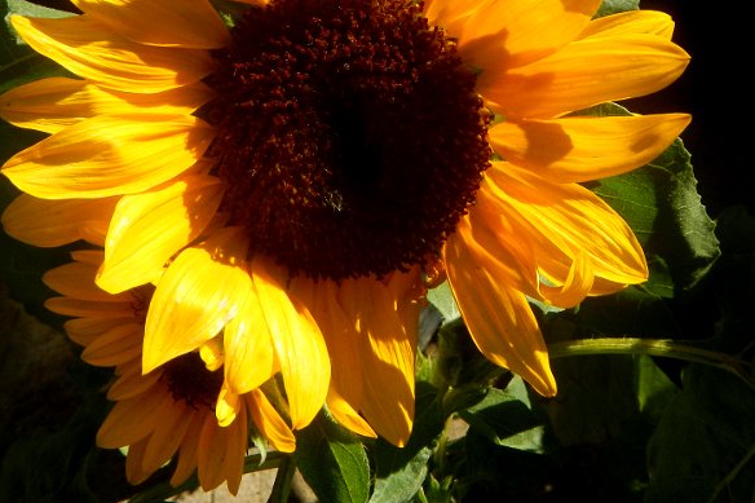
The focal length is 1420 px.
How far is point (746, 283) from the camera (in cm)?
37.3
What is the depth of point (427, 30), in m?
0.31
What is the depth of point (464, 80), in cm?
30.2
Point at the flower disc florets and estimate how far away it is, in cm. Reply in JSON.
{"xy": [344, 131], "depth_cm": 31.3}
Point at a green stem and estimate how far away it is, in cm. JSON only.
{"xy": [644, 348], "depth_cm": 35.5}
